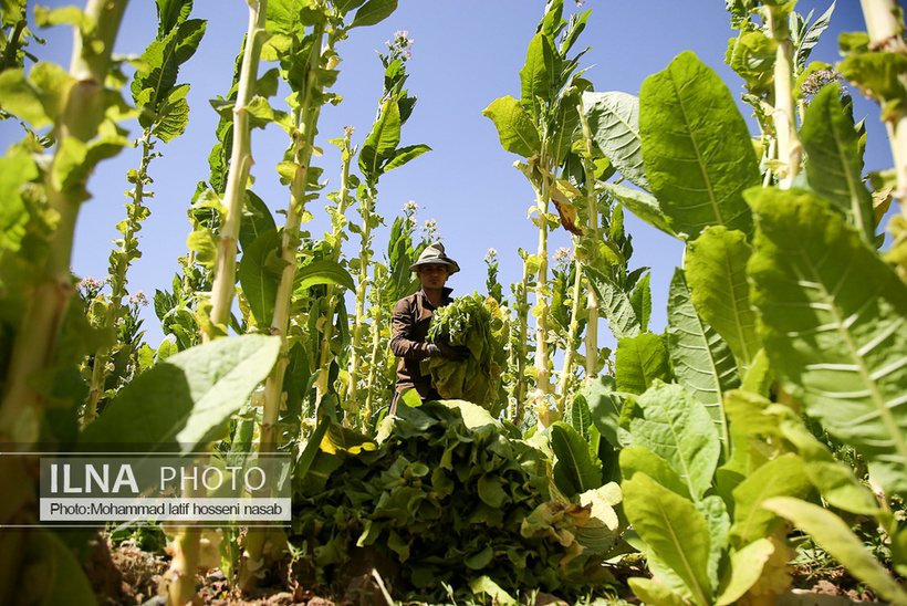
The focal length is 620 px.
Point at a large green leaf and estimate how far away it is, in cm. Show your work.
Location: (186, 397)
Endpoints: (84, 443), (279, 346)
Size in pixels = √((279 - 84)² + (443 - 346)²) = 218 px
Physical size ≈ 34.8 cm
Depth = focal length · physical size / size in pixels = 620 · 34.8 / 218 = 99.0 cm
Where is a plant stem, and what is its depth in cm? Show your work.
Location: (592, 249)
Endpoints: (581, 96), (592, 379)
Size in pixels = √((592 - 581)² + (379 - 96)²) = 283 px
Physical size ≈ 115.9 cm
Depth = focal length · physical size / size in pixels = 620 · 115.9 / 283 = 253.9 cm
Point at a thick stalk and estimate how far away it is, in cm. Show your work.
Location: (287, 298)
Endpoints: (247, 589), (322, 23)
Size in pixels = √((322 - 247)² + (589 - 23)²) = 571 px
Physical size ≈ 131.5 cm
Depth = focal length · physical size / size in pixels = 620 · 131.5 / 571 = 142.8 cm
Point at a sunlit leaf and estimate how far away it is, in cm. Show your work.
Location: (697, 147)
Endpoints: (675, 59), (715, 225)
Size in pixels = √((715 - 675)² + (225 - 59)²) = 171 px
Physical size ≈ 34.1 cm
Depth = focal length · physical size / size in pixels = 620 · 34.1 / 171 = 123.6 cm
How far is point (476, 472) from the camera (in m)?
1.648
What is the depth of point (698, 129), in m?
1.238
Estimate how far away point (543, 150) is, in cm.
285.1
